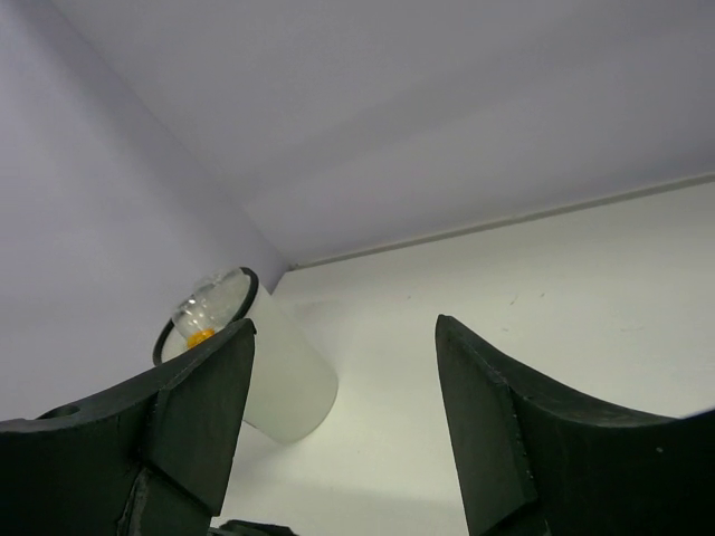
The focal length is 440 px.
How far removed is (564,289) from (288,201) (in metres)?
0.648

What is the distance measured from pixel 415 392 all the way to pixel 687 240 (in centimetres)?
42.1

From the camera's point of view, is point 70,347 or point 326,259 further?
point 326,259

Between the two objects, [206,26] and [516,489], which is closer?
[516,489]

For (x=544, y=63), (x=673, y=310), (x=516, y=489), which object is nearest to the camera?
(x=516, y=489)

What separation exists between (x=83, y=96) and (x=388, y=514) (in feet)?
3.031

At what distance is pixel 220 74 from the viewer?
84.6cm

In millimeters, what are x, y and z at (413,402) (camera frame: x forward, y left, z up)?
(637, -78, -189)

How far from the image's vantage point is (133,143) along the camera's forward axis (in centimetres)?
92.6

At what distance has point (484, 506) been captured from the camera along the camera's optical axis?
9.5 centimetres

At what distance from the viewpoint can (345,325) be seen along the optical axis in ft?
2.830

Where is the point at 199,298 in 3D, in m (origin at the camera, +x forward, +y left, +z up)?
(0.727, 0.264, -0.045)

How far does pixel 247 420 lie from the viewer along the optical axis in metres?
0.682

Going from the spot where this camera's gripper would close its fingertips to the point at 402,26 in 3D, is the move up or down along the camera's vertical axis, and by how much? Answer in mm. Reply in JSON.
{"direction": "up", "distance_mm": 392}

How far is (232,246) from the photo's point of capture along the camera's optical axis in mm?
1086

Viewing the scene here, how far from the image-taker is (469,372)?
0.105 meters

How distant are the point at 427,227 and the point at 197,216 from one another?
527mm

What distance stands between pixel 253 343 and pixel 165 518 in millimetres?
71

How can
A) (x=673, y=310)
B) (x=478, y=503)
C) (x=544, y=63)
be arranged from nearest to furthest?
(x=478, y=503) < (x=673, y=310) < (x=544, y=63)

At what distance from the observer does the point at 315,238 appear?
3.627 ft

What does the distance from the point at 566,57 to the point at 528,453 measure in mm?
691

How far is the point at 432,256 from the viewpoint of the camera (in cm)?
86.8

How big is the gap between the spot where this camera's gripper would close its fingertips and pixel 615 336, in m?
0.507

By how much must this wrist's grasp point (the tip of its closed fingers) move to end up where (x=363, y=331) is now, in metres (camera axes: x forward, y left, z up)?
(0.671, -0.012, -0.091)

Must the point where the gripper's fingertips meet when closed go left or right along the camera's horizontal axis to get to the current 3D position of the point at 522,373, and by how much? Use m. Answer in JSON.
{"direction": "right", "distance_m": 0.040}

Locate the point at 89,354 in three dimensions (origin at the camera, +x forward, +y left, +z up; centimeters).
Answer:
(80.8, 49.9, -15.4)

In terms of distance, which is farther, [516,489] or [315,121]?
[315,121]
